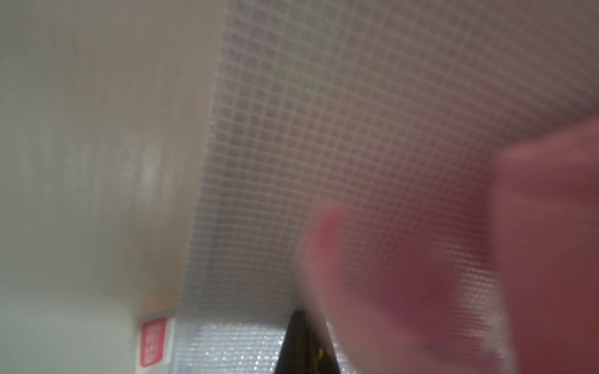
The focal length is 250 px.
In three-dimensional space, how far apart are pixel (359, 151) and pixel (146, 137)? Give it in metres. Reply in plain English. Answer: Pixel (359, 151) and pixel (146, 137) are 0.055m apart.
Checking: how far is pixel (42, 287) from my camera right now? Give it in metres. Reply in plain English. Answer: The range from the camera to pixel (42, 287) is 0.072m.
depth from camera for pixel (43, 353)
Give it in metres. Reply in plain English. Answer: From the viewpoint of this photo, pixel (43, 353) is 0.083m away.
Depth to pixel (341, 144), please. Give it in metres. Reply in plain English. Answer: Pixel (341, 144) sits 0.071m from the camera.
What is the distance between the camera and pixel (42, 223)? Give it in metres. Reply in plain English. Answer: The camera sees pixel (42, 223) at a depth of 0.064m.
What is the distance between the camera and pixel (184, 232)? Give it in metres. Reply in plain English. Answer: The depth of pixel (184, 232) is 0.072m.
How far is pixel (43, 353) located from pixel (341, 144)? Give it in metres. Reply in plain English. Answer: Between pixel (43, 353) and pixel (341, 144), the distance is 0.115m.
